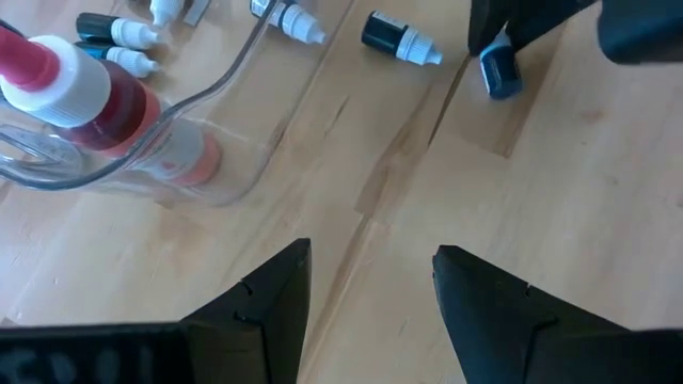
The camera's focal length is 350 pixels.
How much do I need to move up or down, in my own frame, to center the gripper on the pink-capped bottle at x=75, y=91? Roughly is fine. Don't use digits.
five centimetres up
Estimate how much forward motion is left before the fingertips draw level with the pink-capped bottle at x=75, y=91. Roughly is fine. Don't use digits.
two centimetres
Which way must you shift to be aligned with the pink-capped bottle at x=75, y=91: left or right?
left
